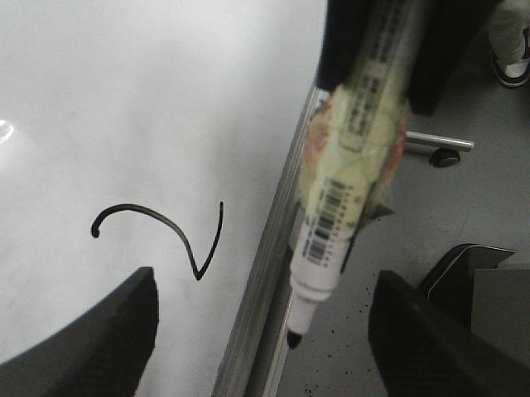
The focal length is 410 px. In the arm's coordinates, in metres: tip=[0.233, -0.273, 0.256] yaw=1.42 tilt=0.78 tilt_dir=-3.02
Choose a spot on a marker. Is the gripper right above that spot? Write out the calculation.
Marker: at (356, 131)
Where the gripper would land: (355, 344)
Offset right in the picture ≈ 0.029 m
Offset up in the picture ≈ 0.034 m
Picture right, in the arm's axes = (cos(yaw), sin(yaw)) = (cos(1.42), sin(1.42)) = (0.150, 0.989)
Picture up, in the arm's axes = (-sin(yaw), cos(yaw)) = (-0.989, 0.150)
Move = offset right × picture right + offset up × picture up = 0.029 × (0.150, 0.989) + 0.034 × (-0.989, 0.150) = (-0.029, 0.034) m
Target = tip + move = (0.233, -0.273) + (-0.029, 0.034) = (0.204, -0.239) m
Length of the move = √((-0.029)² + 0.034²) = 0.045 m
Lined up (within 0.02 m)? 0.045 ≥ 0.02, so no
